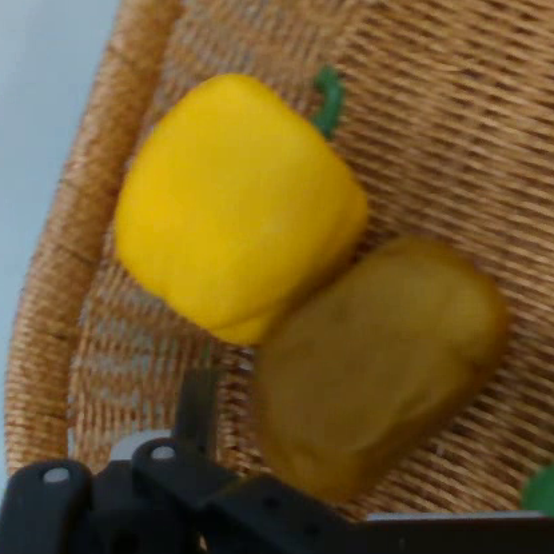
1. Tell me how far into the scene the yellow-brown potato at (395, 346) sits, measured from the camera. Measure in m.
I'd estimate 0.236 m.
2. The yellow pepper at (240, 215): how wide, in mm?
Looks like 71 mm.
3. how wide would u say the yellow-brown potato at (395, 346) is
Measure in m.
I'd say 0.053 m.
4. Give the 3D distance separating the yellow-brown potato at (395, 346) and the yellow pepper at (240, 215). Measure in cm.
They're about 5.9 cm apart.
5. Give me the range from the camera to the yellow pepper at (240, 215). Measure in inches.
Depth: 9.2 in.
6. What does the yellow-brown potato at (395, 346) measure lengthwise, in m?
I'd say 0.086 m.
